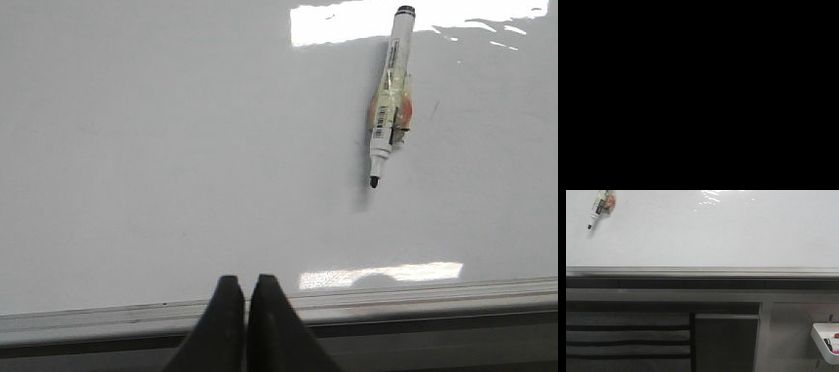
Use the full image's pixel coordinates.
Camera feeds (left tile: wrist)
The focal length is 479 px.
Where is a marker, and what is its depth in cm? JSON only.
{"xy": [389, 105], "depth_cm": 32.8}
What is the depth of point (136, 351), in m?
0.321
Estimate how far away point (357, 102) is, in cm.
35.6
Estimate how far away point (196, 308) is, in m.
0.317
